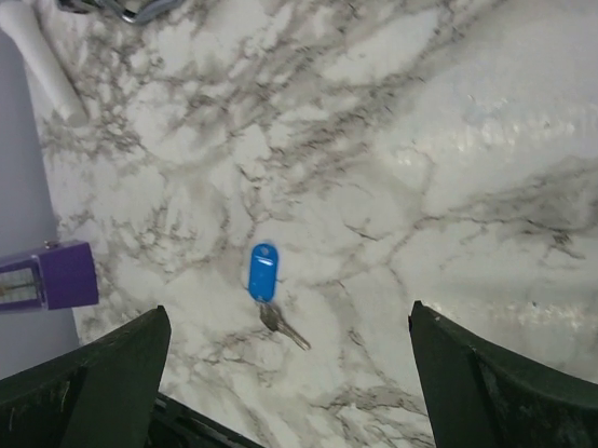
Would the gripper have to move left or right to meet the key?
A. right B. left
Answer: B
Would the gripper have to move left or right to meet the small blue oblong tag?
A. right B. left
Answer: B
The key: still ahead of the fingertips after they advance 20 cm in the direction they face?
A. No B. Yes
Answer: A
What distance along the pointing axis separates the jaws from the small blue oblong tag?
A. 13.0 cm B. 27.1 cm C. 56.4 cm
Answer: A
